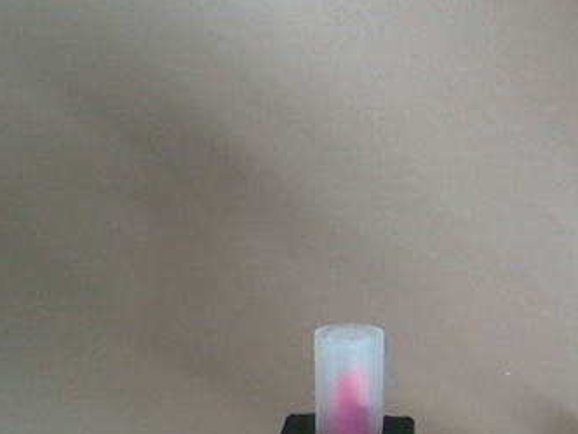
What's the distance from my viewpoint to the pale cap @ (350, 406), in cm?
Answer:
14.7 cm
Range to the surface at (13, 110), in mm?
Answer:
354 mm
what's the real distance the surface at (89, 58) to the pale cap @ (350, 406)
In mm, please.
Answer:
258 mm
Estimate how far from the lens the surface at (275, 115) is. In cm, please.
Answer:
36.7 cm
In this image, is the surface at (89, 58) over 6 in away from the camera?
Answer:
yes
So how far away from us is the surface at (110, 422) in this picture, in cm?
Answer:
43.1 cm
